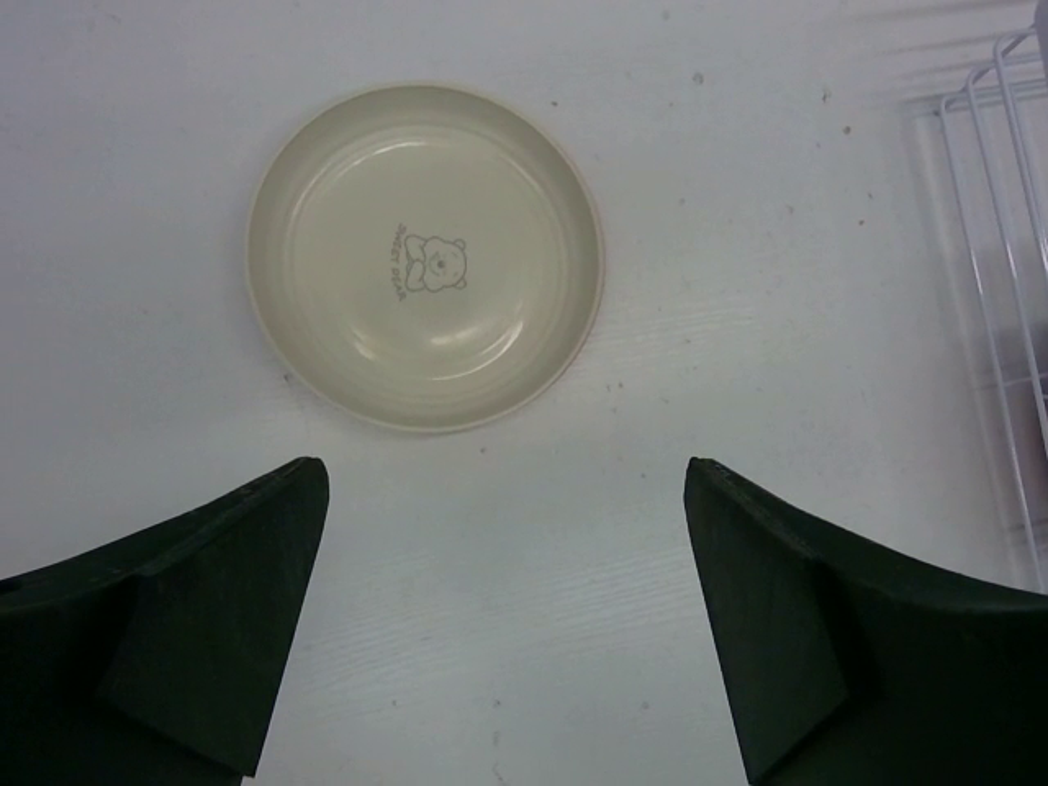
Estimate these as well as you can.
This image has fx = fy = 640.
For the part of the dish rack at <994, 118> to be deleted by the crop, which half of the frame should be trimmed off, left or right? right
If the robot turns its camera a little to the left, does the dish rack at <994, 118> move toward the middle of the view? no
